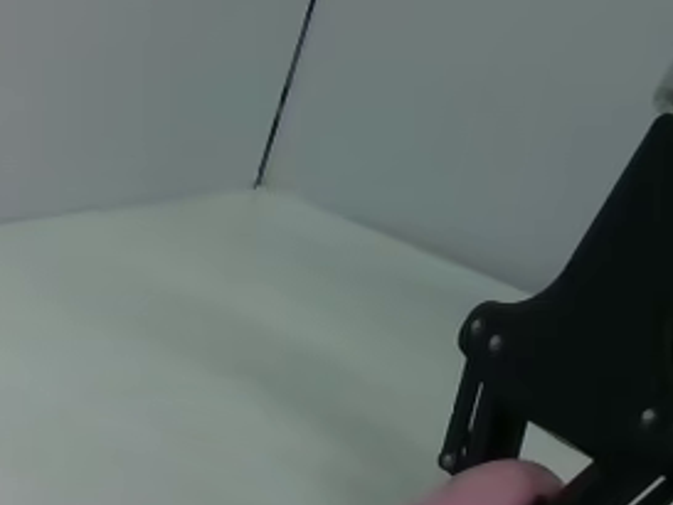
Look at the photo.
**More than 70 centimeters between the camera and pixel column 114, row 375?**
no

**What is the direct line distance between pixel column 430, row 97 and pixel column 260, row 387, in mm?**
That's roughly 349 millimeters.

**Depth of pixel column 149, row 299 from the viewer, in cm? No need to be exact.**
About 67 centimeters.

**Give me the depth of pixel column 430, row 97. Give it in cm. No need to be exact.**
Estimated at 91 centimeters.

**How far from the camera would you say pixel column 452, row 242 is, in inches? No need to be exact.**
Somewhere near 36 inches.

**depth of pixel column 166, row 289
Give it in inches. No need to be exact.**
Depth: 27 inches.

